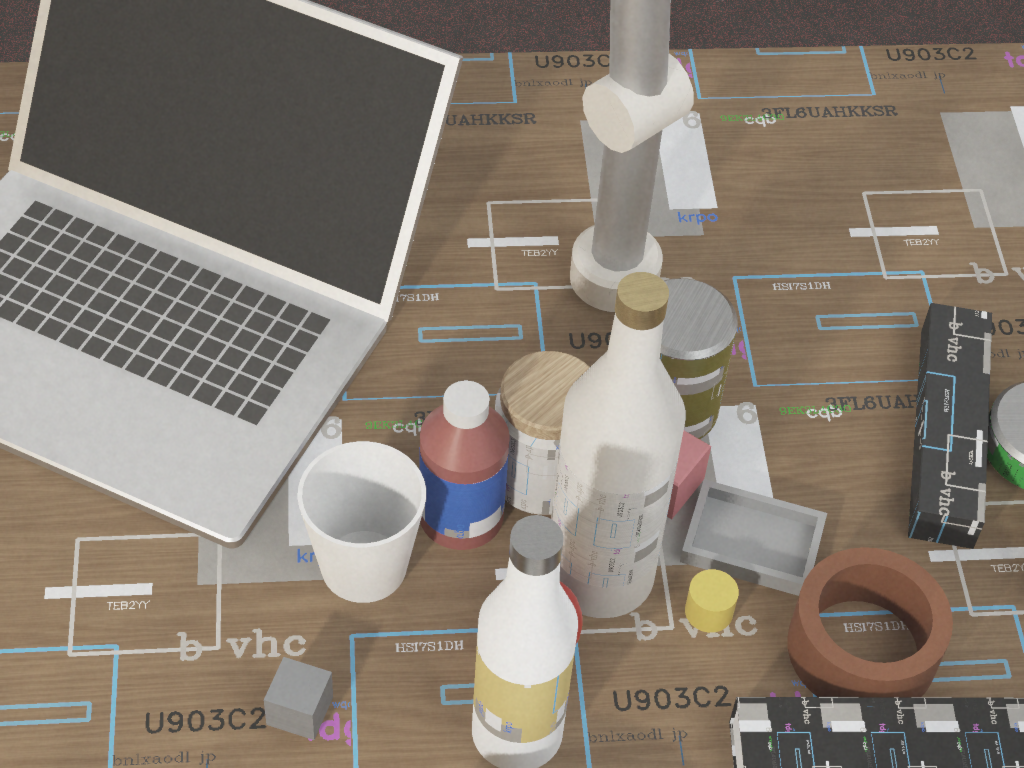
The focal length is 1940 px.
Width across the cylinder at 711,600, please. Reply in plain English.
Close to 0.03 m.
In the real world, how wide is the bottle at 464,468? Reply in plain English.
Roughly 0.06 m.
Edge to edge, how wide is the tray? Reply in plain English.
That'd be about 0.09 m.
